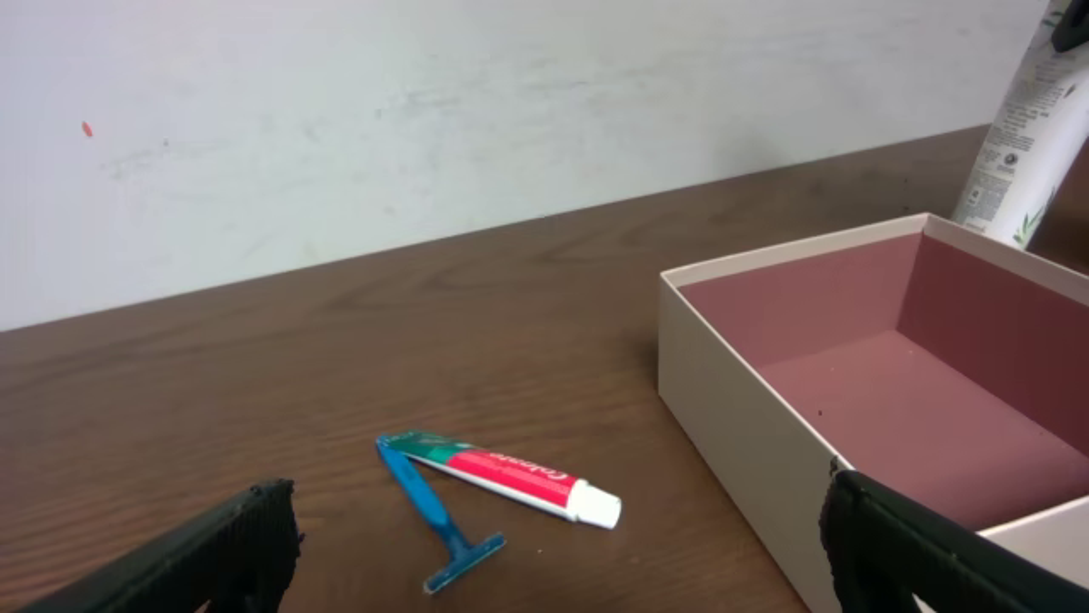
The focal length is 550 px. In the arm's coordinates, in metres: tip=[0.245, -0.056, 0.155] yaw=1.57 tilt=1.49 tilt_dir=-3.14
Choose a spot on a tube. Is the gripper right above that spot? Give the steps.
Tube: pixel (538, 486)
Where the gripper would land: below the picture
Gap right in the picture ~ -0.015 m
Gap up in the picture ~ 0.136 m
Picture right, in the arm's axes = (cos(yaw), sin(yaw)) = (cos(1.57), sin(1.57)) = (0.001, 1.000)
Picture up, in the arm's axes = (-sin(yaw), cos(yaw)) = (-1.000, 0.001)
Move = gap right * picture right + gap up * picture up = -0.015 * (0.001, 1.000) + 0.136 * (-1.000, 0.001) = (-0.136, -0.015) m
Goal = tip + move = (0.245, -0.056) + (-0.136, -0.015) = (0.109, -0.071) m
Length of the move = sqrt((-0.136)**2 + (-0.015)**2) = 0.137 m
Lined up (within 0.02 m)? 0.137 >= 0.02, so no
